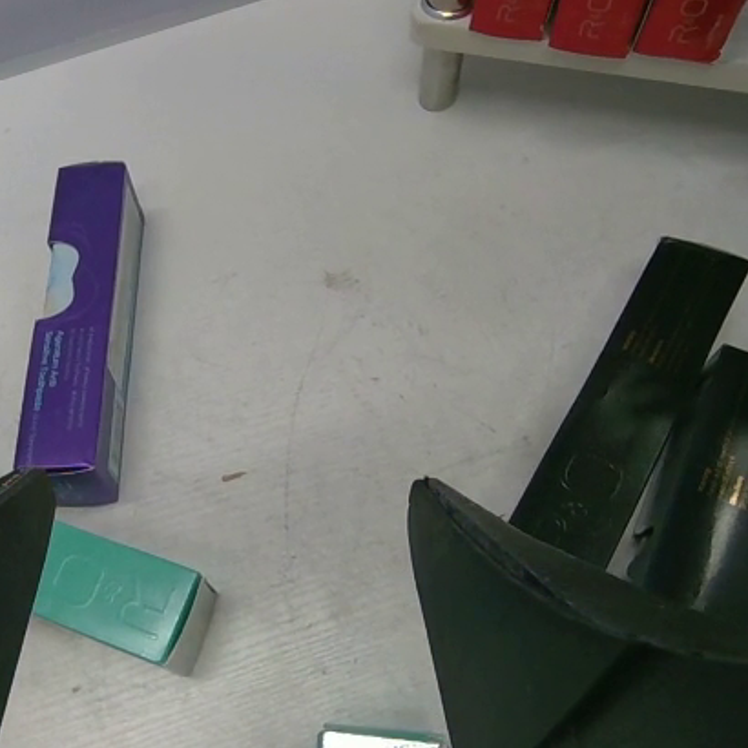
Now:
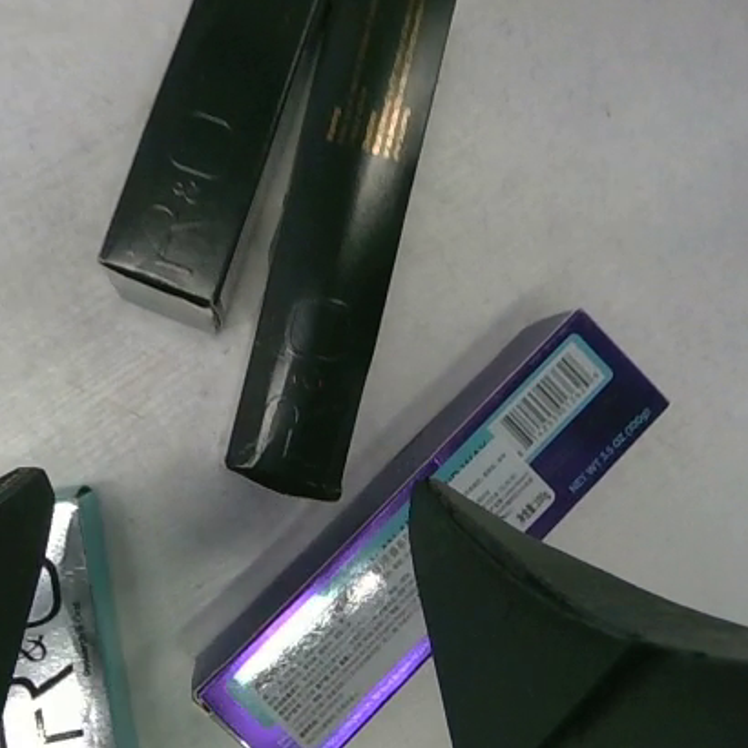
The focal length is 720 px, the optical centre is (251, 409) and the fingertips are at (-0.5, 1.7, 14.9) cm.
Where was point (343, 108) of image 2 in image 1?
[713, 469]
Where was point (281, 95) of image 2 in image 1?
[658, 449]
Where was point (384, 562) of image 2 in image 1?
out of view
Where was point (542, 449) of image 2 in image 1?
out of view
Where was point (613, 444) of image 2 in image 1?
out of view
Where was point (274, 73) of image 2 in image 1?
[652, 434]
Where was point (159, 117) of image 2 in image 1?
[555, 452]
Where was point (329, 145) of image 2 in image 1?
[699, 494]
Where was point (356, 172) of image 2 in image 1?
[724, 519]
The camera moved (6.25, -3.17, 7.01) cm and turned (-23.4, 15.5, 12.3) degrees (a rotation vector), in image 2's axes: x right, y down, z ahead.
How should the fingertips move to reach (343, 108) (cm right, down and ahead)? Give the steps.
In image 1: (713, 469)
Lens distortion: small
With the camera's turn undone = (713, 469) rotated by (23.4, -15.5, -12.3) degrees = (467, 101)
Parallax in x = 467 - 343 = 124 px
Pixels from centre = 467 - 251 = 216 px
Depth = (focal length × move right - pixels from centre × move ahead) / parallax = (720 × 6.25 - 216 × 7.01) / 124 = (4500 - 1514.16) / 124 = 2985.84 / 124 = 24.1 cm
Right of the camera = (x - centre x) × depth / focal length = (343 - 251) × 24.1 / 720 = 3.1 cm
Down from the camera = (y - centre y) × depth / focal length = (108 - 409) × 24.1 / 720 = -10.1 cm
Offset = (right, down, depth) - fingertips = (3.1, -10.1, 24.1) - (-0.5, 1.7, 14.9) = (3.6, -11.8, 9.2) cm
Between the fingers? no
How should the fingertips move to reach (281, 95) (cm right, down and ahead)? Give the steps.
In image 1: (658, 449)
Lens distortion: small
With the camera's turn undone = (658, 449) rotated by (23.4, -15.5, -12.3) degrees = (419, 89)
Parallax in x = 419 - 281 = 138 px
Pixels from centre = 419 - 251 = 168 px
Depth = (focal length × move right - pixels from centre × move ahead) / parallax = (720 × 6.25 - 168 × 7.01) / 138 = (4500 - 1177.68) / 138 = 3322.32 / 138 = 24.1 cm
Right of the camera = (x - centre x) × depth / focal length = (281 - 251) × 24.1 / 720 = 1.0 cm
Down from the camera = (y - centre y) × depth / focal length = (95 - 409) × 24.1 / 720 = -10.5 cm
Offset = (right, down, depth) - fingertips = (1.0, -10.5, 24.1) - (-0.5, 1.7, 14.9) = (1.5, -12.2, 9.2) cm
Between the fingers? no
